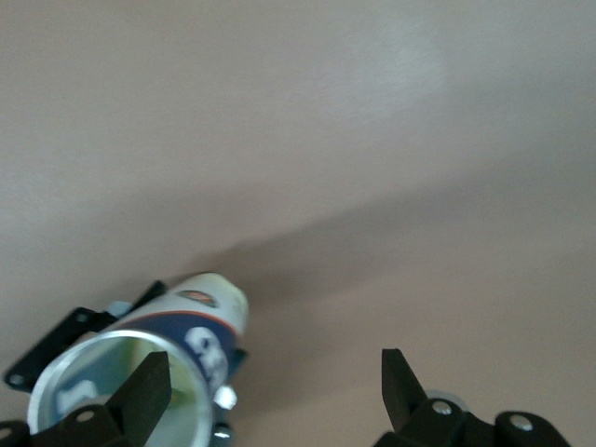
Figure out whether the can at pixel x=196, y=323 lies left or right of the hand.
Easy: left.
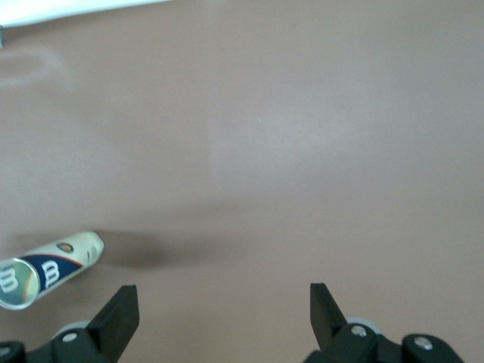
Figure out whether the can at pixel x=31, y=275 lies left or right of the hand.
Easy: left.
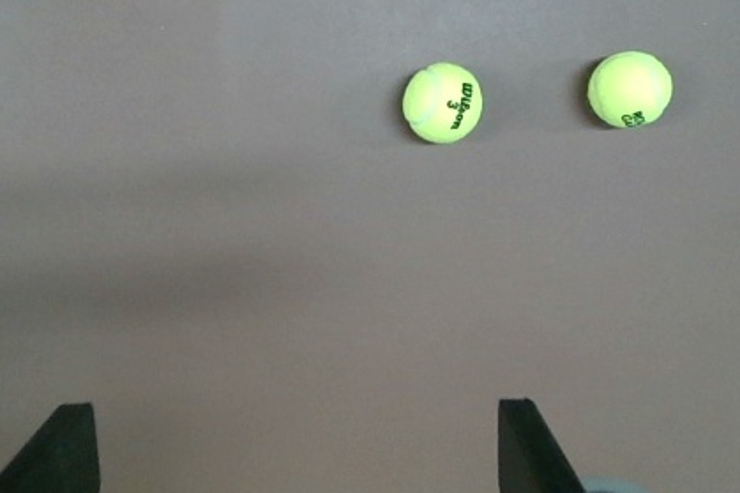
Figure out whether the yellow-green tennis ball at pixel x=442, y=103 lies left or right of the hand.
Easy: right.
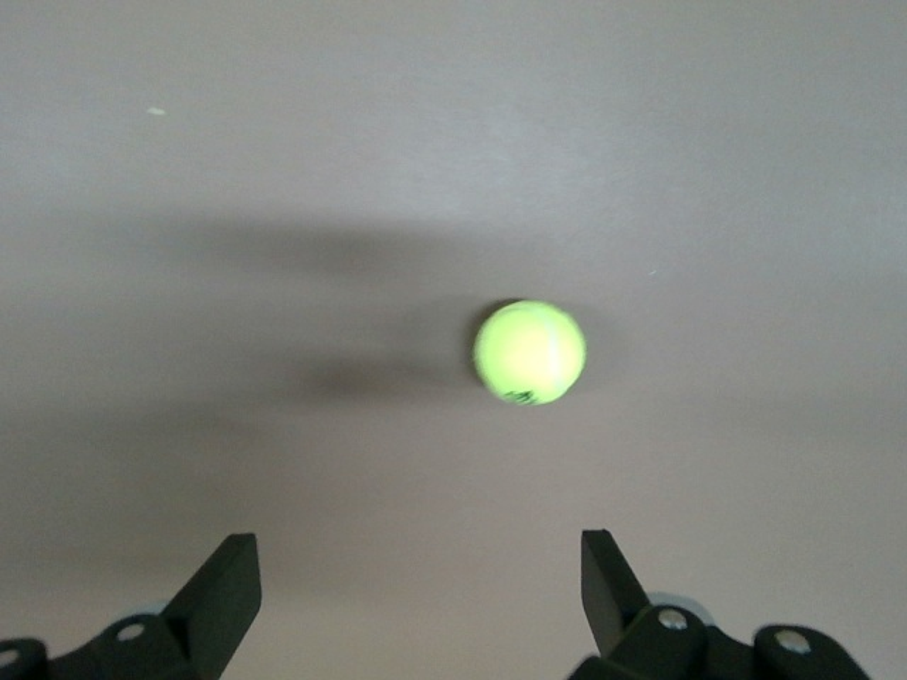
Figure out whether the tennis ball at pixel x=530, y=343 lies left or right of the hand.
Easy: right.
